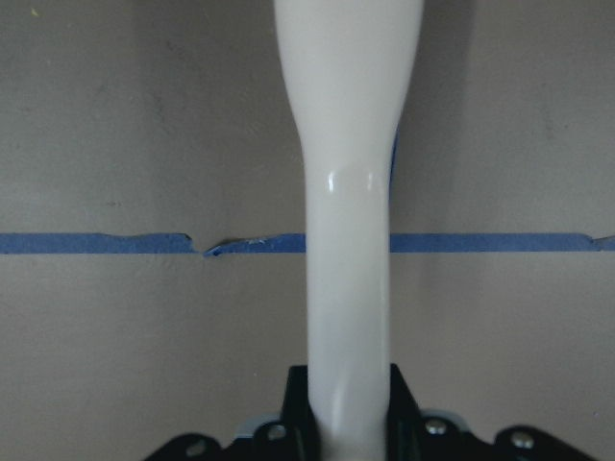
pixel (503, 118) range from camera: 0.185 m
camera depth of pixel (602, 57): 0.178 m
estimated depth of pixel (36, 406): 0.228 m
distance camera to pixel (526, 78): 0.179 m
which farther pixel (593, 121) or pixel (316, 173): pixel (593, 121)
